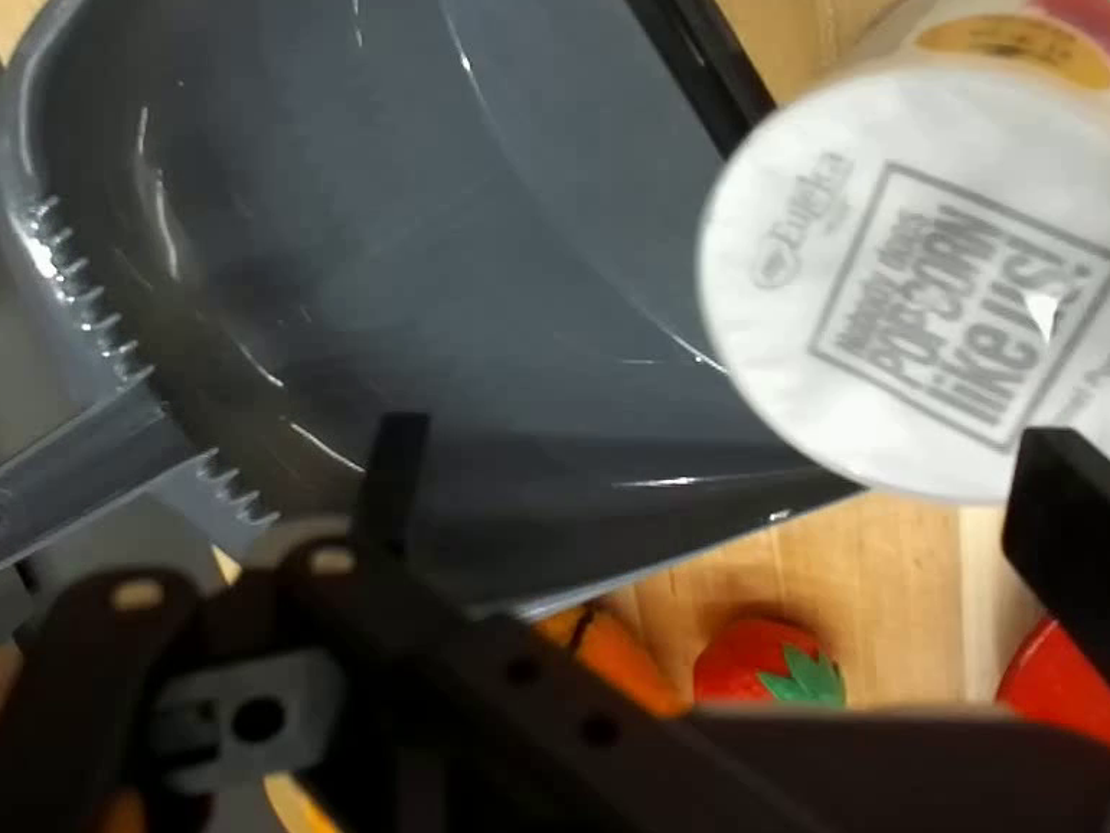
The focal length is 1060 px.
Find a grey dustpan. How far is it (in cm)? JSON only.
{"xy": [358, 156], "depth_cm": 31.9}
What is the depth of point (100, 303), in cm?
30.4
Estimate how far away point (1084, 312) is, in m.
0.164
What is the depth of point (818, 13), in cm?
24.8
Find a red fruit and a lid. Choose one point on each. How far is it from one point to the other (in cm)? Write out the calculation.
Red fruit: at (747, 657), depth ≈ 33.8 cm
Lid: at (933, 314), depth ≈ 17.7 cm
Offset in the image plane ≈ 10.5 cm
Depth offset = 33.8 - 17.7 = 16.1 cm
Straight-line distance = √(offset in the image plane² + depth offset²) = √(10.5² + 16.1²) = 19.2 cm
